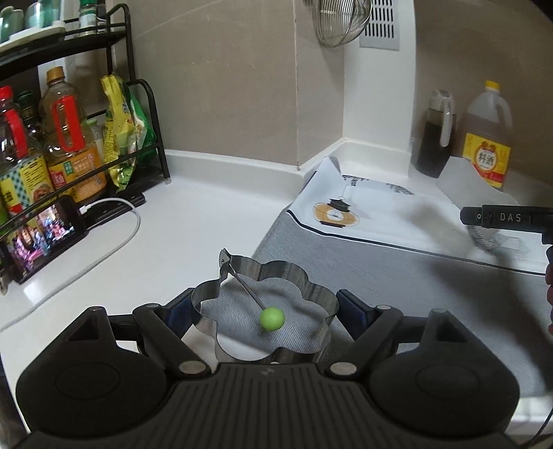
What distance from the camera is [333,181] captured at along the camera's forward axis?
15.99 inches

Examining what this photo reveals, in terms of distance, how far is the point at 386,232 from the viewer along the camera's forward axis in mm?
315

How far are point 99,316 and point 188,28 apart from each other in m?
0.452

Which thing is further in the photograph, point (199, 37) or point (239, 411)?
point (199, 37)

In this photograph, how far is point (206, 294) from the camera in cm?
13.5

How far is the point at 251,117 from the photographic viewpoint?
1.202 ft

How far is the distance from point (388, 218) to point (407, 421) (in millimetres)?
342

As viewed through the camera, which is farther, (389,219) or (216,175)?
(216,175)

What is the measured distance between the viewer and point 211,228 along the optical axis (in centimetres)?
35.9

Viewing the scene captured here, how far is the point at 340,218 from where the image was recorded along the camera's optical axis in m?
0.349

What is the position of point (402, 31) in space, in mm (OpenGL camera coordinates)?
(258, 387, -334)

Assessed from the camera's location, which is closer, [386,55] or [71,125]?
[71,125]

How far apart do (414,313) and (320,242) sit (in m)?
0.142

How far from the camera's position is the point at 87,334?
0.239 feet

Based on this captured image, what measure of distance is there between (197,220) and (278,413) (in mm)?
352

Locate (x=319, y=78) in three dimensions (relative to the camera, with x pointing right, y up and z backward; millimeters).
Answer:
(79, 244, -353)

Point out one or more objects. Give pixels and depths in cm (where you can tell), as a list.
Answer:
- phone (45, 227)
- flower-shaped steel egg ring (266, 304)
- grey mat (397, 276): 24.8 cm

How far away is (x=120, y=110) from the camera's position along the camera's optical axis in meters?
0.353
